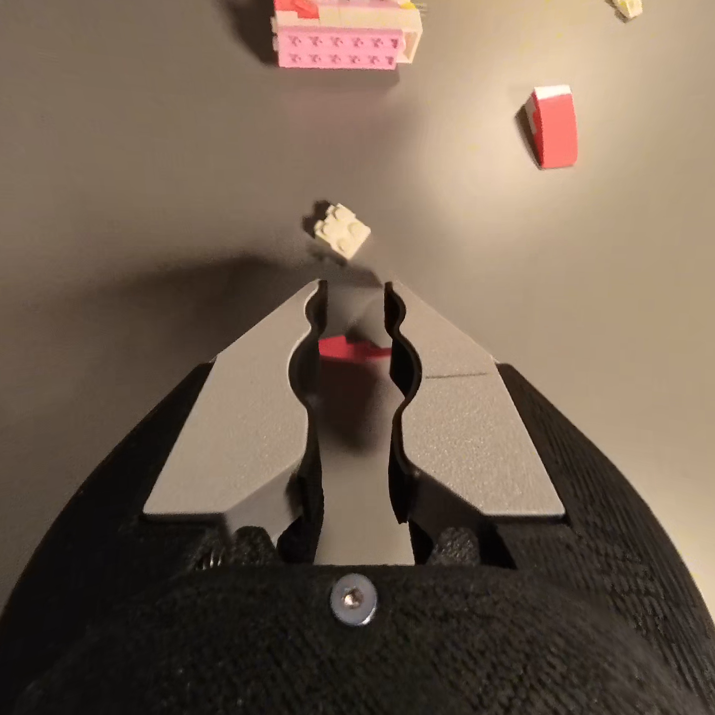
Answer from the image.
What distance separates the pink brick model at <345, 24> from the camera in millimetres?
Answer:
141 millimeters
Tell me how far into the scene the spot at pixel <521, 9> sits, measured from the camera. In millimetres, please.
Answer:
176 millimeters
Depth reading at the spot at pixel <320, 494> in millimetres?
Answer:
146 millimeters
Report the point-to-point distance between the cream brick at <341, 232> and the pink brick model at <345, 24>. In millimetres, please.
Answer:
78 millimeters
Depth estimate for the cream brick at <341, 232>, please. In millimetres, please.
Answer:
153 millimeters
